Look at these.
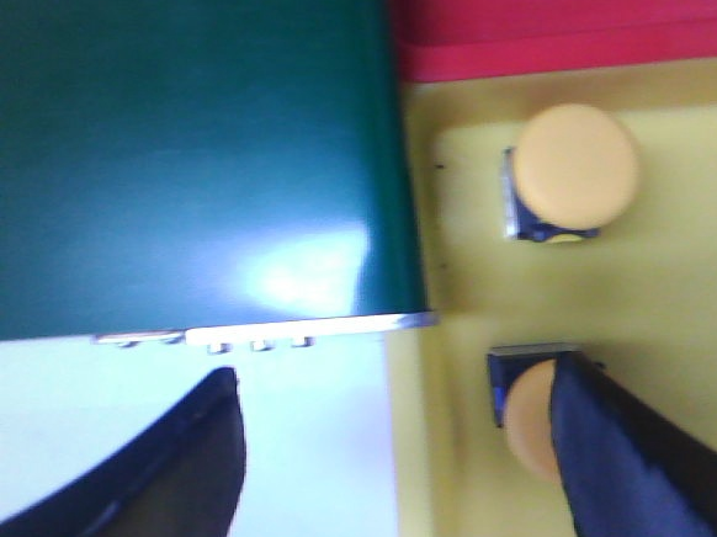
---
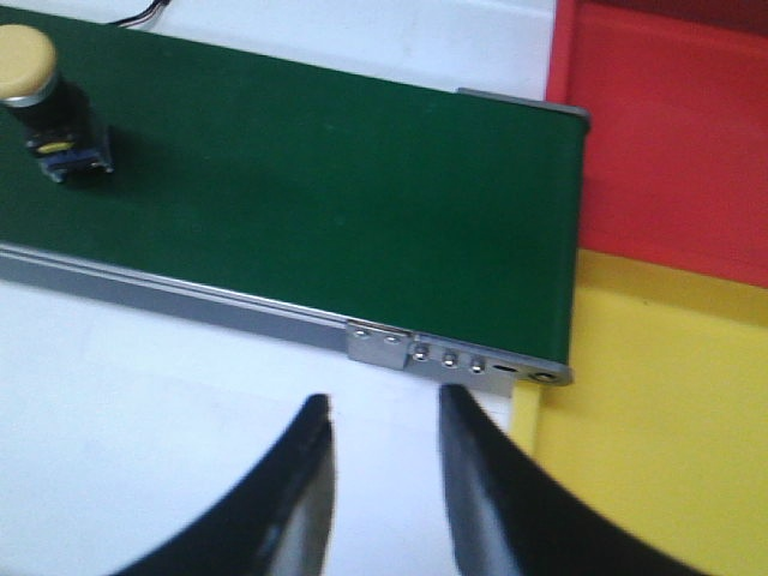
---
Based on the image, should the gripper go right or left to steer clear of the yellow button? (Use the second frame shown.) right
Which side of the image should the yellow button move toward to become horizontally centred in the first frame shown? left
